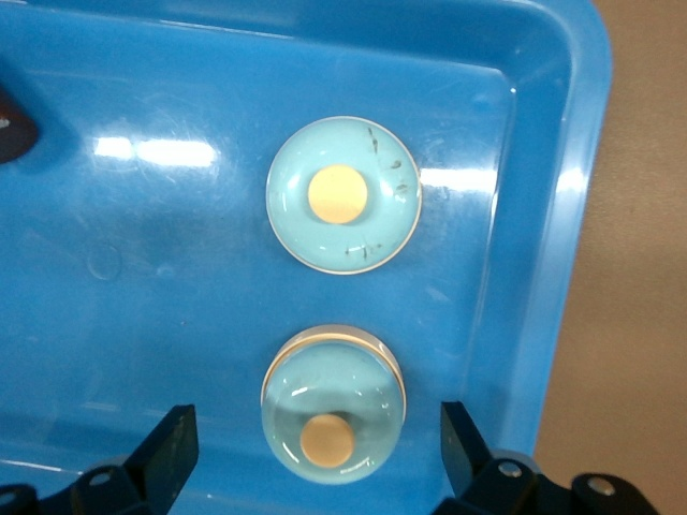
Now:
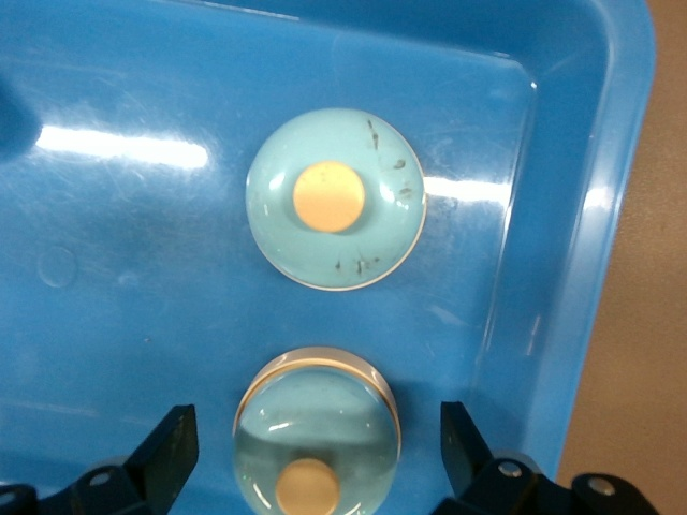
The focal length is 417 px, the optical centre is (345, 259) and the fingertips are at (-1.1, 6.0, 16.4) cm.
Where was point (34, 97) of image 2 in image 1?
[80, 115]
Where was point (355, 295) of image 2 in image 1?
[362, 278]
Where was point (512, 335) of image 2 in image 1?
[498, 313]
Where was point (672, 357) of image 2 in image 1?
[642, 325]
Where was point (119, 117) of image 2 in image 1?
[153, 130]
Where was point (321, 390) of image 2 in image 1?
[335, 359]
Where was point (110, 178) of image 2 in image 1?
[146, 183]
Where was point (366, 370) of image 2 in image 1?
[374, 343]
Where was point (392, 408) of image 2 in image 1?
[397, 374]
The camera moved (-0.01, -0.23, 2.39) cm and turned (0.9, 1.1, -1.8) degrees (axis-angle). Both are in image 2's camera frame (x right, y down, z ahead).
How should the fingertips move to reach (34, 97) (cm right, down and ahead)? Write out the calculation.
In image 1: (80, 115)
Lens distortion: small
Without the rotation = (80, 115) rotated by (-0.9, -1.1, 1.8) degrees = (75, 112)
Parallax in x = 75 − 34 = 41 px
Pixels from centre = 75 − 345 = -270 px
Depth = (focal length × move right − pixels from centre × move ahead) ÷ parallax = (417 × (-0.01) − (-270) × 2.39) ÷ 41 = (-4.17 − (-645.3)) ÷ 41 = 641.13 ÷ 41 = 15.6 cm
Right of the camera ≈ -11.8 cm
Down from the camera ≈ -6.2 cm
From the fingertips = (right, down, depth) − fingertips = (-11.8, -6.2, 15.6) − (-1.1, 6.0, 16.4) = (-10.7, -12.2, -0.8) cm
Would the fingertips close on that exact spot? no
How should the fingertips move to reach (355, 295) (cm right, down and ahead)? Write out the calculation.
In image 1: (362, 278)
Lens distortion: small
Without the rotation = (362, 278) rotated by (-0.9, -1.1, 1.8) degrees = (353, 285)
Parallax in y = 285 − 295 = -10 px
Pixels from centre = 285 − 259 = 26 px
Depth = (focal length × move down − pixels from centre × move ahead) ÷ parallax = (417 × (-0.23) − 26 × 2.39) ÷ (-10) = (-95.91 − 62.14) ÷ (-10) = -158.05 ÷ (-10) = 15.8 cm
Right of the camera = (x − centre x) × depth ÷ focal length = (355 − 345) × 15.8 ÷ 417 = 0.4 cm
Down from the camera = (y − centre y) × depth ÷ focal length = (295 − 259) × 15.8 ÷ 417 = 1.4 cm
From the fingertips = (right, down, depth) − fingertips = (0.4, 1.4, 15.8) − (-1.1, 6.0, 16.4) = (1.5, -4.6, -0.6) cm
Would the fingertips close on that exact spot? no
